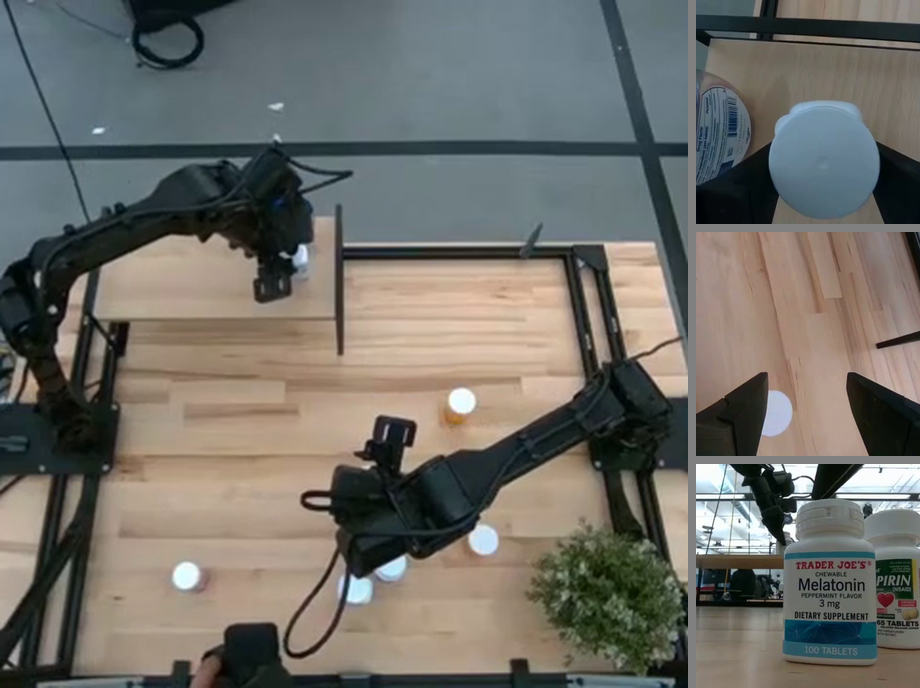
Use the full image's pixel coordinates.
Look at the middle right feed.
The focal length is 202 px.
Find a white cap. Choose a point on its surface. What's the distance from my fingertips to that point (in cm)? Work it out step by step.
Where the fingertips would meet: pixel (811, 379), depth ≈ 10.9 cm
White cap: pixel (778, 412), depth ≈ 20.5 cm
Ahead = object depth − fingertip depth = 20.5 − 10.9 = 9.6 cm
Right of the fingertips ≈ -2.4 cm
Down from the fingertips ≈ 5.0 cm
Straight-line distance = √(ahead² + right² + down²) = √(9.6² + (-2.4)² + 5.0²) = 11.1 cm
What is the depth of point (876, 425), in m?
0.078
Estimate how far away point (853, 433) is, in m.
0.318
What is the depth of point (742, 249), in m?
0.300
